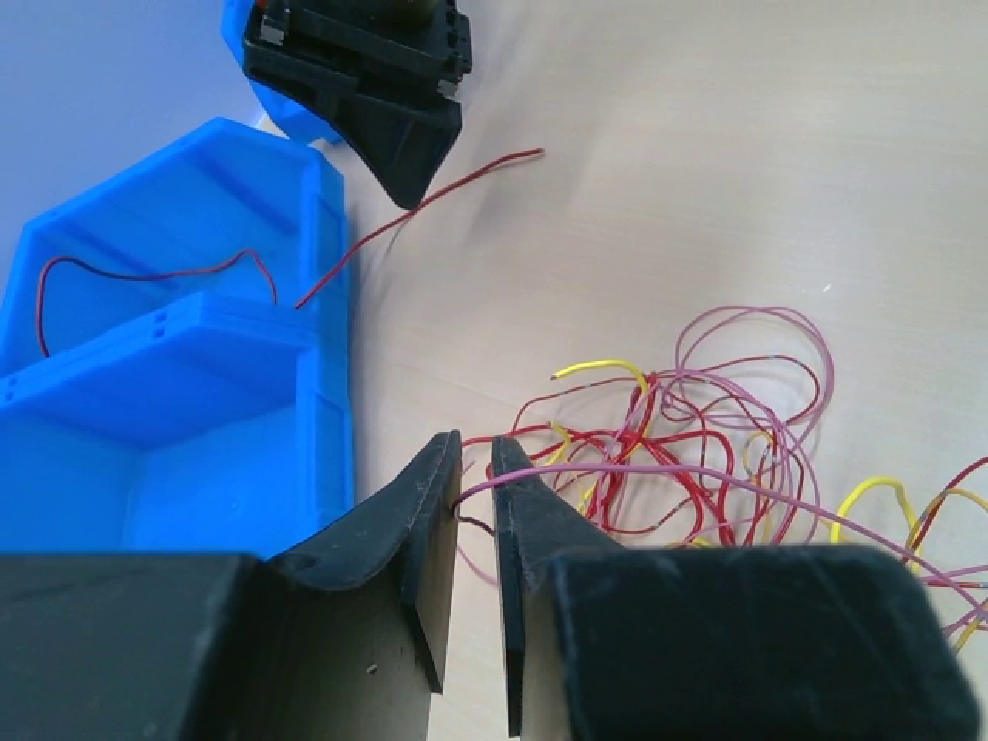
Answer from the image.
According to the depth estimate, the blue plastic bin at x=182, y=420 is 432 millimetres from the camera.
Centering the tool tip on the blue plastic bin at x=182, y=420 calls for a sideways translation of 221 millimetres left.
